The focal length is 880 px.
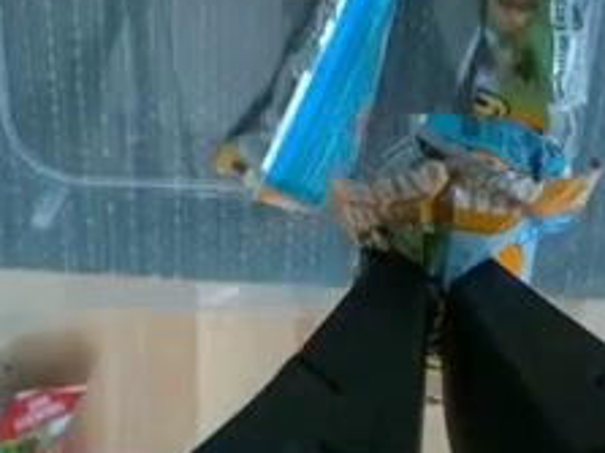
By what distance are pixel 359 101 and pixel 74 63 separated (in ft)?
0.283

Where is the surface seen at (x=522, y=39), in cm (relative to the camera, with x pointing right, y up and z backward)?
(5.8, 4.9, -22.7)

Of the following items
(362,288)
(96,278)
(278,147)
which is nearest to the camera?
(362,288)

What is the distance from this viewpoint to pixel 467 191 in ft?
0.336

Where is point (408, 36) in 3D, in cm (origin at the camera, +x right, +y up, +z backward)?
(3.1, 5.5, -25.0)

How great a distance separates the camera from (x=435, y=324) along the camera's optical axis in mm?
95

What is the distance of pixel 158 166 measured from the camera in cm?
27.6

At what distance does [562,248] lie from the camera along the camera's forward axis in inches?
11.30

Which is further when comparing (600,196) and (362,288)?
(600,196)

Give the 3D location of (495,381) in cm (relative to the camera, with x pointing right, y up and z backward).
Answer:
(1.7, -1.4, -8.0)

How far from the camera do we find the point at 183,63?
10.19 inches

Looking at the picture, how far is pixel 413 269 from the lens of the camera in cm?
9.8

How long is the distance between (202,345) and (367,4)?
14.7cm

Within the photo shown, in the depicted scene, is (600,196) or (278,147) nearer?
(278,147)

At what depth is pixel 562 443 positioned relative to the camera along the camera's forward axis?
6.4 cm

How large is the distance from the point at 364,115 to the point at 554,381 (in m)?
0.181

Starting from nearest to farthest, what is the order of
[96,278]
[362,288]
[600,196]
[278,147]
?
[362,288] < [278,147] < [600,196] < [96,278]

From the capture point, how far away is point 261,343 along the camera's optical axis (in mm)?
311

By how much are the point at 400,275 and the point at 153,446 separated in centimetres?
26.0

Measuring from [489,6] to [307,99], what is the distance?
5.6 centimetres

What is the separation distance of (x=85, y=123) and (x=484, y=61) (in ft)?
0.395

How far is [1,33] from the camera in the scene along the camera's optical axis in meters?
0.256
